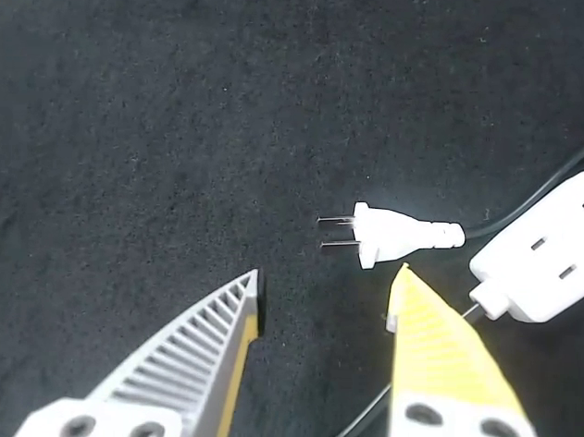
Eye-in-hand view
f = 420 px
**Please report the distance between the lens and the white two-prong plug seen at (394, 235). No need to be exact.**
approx. 0.15 m

**the depth at the point at (211, 60)? No need to be exact.**
approx. 0.19 m

**Say the depth of the white outlet block seen at (544, 256). No need to be exact.**
approx. 0.13 m

**Between the point at (288, 340) and the point at (149, 75), which is nearer the lens?**
the point at (288, 340)

**Quick check: how far is the white outlet block seen at (544, 256) from the white two-prong plug seen at (394, 235)? No need to be exact.**
approx. 0.05 m

**Work out how far the point at (94, 161) is from the camera's viewpoint. No need to be exact.**
approx. 0.19 m

**Range to the point at (508, 411)? No need to be exact.**
approx. 0.07 m

